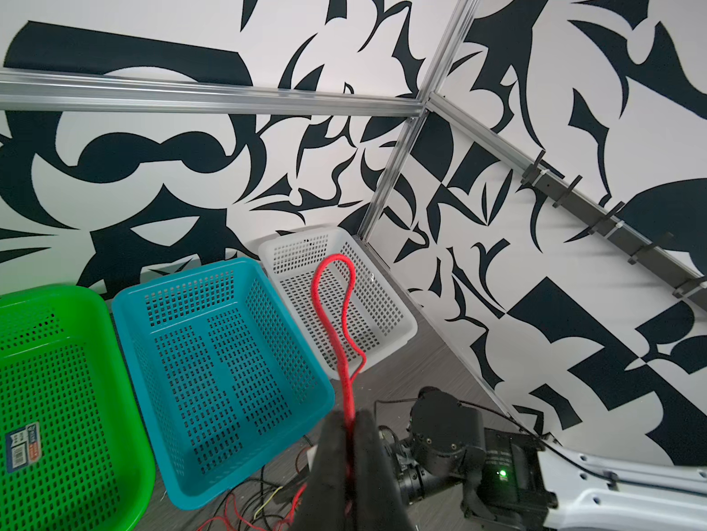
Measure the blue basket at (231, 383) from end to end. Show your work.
Real size: about 35.3 cm
Endpoints: (194, 269), (258, 468)
Size in pixels = sqrt((258 - 194)^2 + (468 - 269)^2) = 209 px
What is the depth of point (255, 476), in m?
0.50
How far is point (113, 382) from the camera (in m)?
0.46
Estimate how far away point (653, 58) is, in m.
0.48
